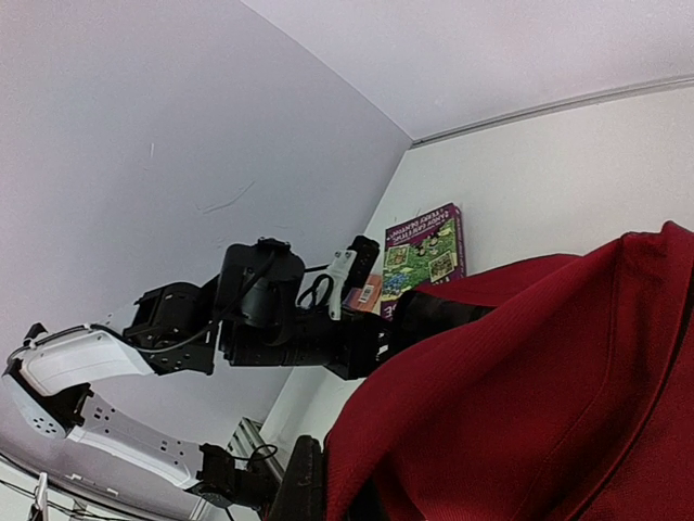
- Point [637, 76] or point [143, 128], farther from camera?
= point [143, 128]
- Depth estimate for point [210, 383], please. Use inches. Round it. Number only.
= 26
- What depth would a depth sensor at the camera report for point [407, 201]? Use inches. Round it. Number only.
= 29
